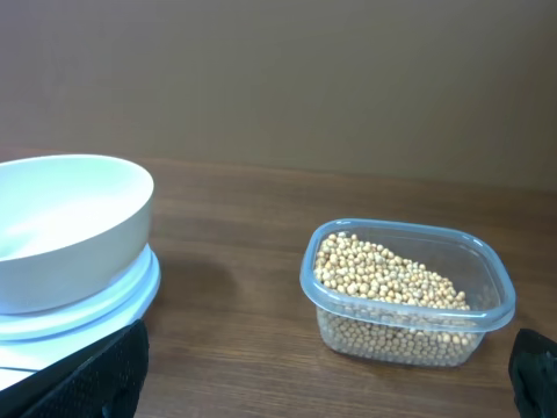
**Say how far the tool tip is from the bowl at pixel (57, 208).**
36.8 centimeters

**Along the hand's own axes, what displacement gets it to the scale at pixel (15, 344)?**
Left 22.2 centimeters; down 12.5 centimeters; forward 12.5 centimeters

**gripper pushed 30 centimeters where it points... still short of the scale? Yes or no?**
No

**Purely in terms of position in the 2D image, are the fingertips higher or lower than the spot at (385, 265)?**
Lower

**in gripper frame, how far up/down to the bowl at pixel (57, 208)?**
Down 7.6 centimeters

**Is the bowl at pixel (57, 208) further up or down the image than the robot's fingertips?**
Up

